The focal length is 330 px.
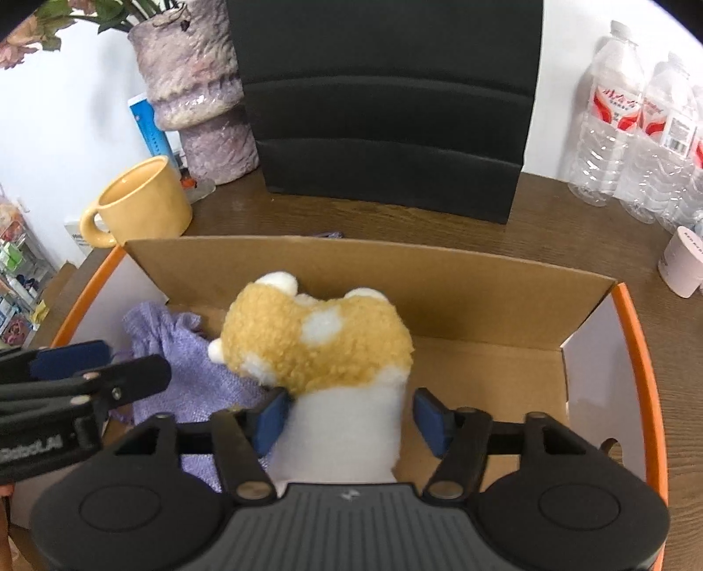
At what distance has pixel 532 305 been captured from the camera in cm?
16.7

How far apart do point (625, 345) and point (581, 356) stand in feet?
0.14

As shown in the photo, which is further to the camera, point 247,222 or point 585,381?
point 247,222

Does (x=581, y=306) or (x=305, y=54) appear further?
(x=305, y=54)

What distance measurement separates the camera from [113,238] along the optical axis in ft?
1.01

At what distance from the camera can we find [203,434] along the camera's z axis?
84mm

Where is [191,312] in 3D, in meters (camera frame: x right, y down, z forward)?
(-0.128, -0.003, 0.240)

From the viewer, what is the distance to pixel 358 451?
12.5cm

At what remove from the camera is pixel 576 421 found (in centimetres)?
15.3

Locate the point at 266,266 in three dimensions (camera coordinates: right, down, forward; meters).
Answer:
(-0.051, -0.030, 0.190)

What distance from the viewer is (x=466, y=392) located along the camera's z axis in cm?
18.4

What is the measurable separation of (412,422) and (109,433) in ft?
0.70

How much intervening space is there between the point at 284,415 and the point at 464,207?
9.36 inches

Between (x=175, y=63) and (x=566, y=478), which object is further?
(x=175, y=63)

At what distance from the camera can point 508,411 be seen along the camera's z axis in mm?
173

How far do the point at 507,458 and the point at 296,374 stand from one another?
121 millimetres

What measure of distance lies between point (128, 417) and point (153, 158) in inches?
10.95

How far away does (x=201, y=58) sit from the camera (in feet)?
0.75

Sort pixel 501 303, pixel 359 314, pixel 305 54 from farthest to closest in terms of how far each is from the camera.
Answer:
pixel 305 54
pixel 501 303
pixel 359 314

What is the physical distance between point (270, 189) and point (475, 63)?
0.799 feet

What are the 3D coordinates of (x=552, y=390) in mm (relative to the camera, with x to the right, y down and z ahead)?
(128, 47, 175)

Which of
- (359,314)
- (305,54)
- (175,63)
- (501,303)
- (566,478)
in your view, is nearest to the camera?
(566,478)

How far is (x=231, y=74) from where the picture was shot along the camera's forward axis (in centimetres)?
26.3
